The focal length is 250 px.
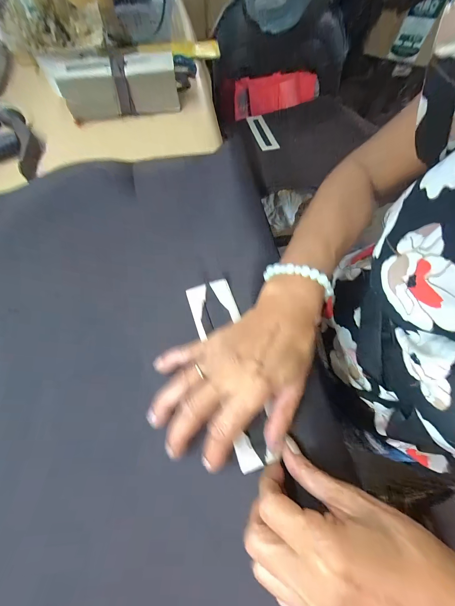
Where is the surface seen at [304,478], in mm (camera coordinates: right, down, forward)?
(52, 119, 171)

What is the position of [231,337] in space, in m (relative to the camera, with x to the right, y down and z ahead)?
(0.003, 0.027, 0.200)

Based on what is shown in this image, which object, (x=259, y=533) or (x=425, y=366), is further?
(x=425, y=366)

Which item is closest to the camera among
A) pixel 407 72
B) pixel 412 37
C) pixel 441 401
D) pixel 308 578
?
pixel 308 578

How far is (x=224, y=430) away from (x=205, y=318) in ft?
0.331

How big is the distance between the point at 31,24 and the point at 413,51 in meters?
1.549

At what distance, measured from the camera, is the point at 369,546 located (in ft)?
0.420

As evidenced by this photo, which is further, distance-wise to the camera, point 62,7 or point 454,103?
point 62,7

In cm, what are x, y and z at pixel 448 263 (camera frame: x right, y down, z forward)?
(13.3, -2.4, 15.3)

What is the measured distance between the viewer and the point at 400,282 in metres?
0.191

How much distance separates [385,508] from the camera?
149 mm

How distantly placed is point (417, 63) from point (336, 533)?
186.5 centimetres

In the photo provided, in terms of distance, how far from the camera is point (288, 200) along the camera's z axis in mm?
597

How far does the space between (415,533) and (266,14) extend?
913mm

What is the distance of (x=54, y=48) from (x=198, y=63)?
0.218 metres

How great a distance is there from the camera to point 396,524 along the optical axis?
13.9 centimetres

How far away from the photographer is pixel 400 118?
22.7cm

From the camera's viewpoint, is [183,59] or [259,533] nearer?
[259,533]

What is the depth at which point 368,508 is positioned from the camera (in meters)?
0.148

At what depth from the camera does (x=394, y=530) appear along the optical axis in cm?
13.6

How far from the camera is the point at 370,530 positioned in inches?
5.28

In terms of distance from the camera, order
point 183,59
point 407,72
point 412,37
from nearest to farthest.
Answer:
1. point 183,59
2. point 412,37
3. point 407,72
